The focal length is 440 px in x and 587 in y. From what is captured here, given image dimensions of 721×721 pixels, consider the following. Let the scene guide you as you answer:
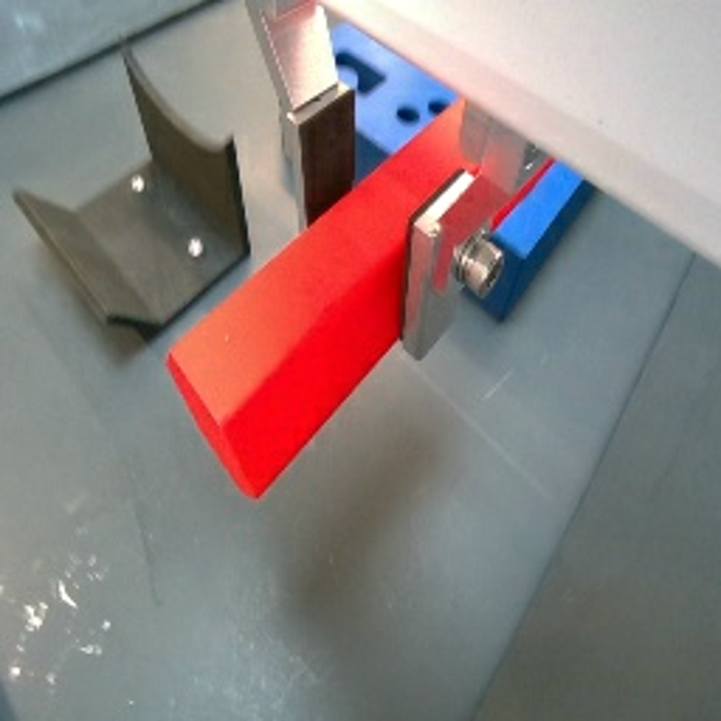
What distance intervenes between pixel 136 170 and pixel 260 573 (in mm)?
269

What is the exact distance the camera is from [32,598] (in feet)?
0.722

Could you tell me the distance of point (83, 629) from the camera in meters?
0.215

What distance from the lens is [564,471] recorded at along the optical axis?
261mm

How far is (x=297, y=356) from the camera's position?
0.372ft

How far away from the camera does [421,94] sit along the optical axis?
0.342m

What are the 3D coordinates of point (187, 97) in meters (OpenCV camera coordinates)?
(-0.158, -0.189, 0.416)

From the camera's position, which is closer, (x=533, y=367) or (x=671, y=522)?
(x=671, y=522)

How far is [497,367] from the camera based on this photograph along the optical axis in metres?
0.293

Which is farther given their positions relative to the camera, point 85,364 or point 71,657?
point 85,364

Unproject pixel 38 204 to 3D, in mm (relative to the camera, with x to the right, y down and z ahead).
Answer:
(-217, -81, 301)

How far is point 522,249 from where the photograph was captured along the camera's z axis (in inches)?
10.69

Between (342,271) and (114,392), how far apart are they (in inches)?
8.39

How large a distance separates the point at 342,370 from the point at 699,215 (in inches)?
3.52

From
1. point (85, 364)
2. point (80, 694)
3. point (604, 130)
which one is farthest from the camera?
point (85, 364)

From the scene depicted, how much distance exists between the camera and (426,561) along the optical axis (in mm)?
235

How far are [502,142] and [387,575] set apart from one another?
17.9 centimetres

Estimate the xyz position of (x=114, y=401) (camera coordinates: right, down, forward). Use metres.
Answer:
(-0.148, 0.019, 0.271)

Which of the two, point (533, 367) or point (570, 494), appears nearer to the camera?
point (570, 494)

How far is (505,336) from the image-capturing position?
305mm

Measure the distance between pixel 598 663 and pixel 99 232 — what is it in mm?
365

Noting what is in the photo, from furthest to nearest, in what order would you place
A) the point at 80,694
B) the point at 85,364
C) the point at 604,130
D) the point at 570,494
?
the point at 85,364 > the point at 570,494 > the point at 80,694 > the point at 604,130

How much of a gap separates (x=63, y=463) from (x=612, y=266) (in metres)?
0.392
